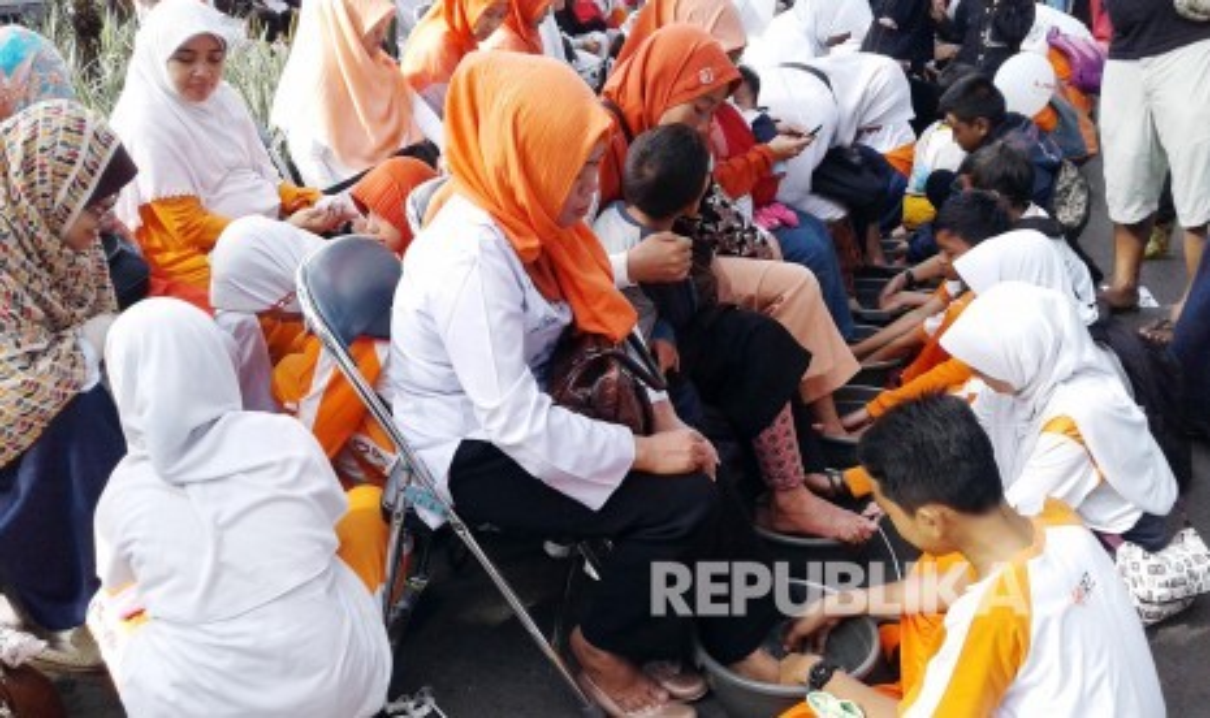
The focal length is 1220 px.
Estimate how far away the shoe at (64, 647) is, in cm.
266.4
